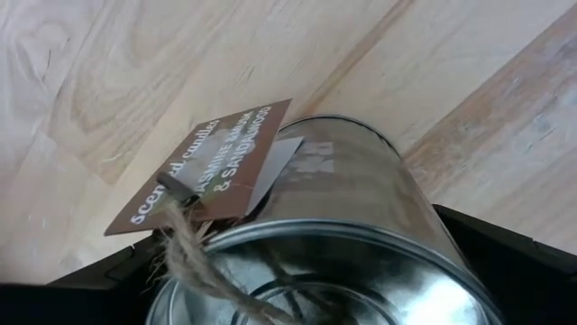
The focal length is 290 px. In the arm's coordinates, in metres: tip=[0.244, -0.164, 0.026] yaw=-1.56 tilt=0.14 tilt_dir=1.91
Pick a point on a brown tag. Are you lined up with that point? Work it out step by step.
Brown tag: at (215, 162)
Going straight down, the gripper lands at: (321, 176)
Gap right in the picture ~ -0.028 m
Gap up in the picture ~ 0.030 m
Picture right, in the arm's axes = (cos(yaw), sin(yaw)) = (cos(-1.56), sin(-1.56)) = (0.011, -1.000)
Picture up, in the arm's axes = (-sin(yaw), cos(yaw)) = (1.000, 0.011)
Move = gap right * picture right + gap up * picture up = -0.028 * (0.011, -1.000) + 0.030 * (1.000, 0.011) = (0.030, 0.028) m
New position = tip + move = (0.244, -0.164) + (0.030, 0.028) = (0.274, -0.136) m
Length of the move = sqrt(0.030**2 + 0.028**2) = 0.041 m
Lined up (within 0.02 m)? 0.041 >= 0.02, so no
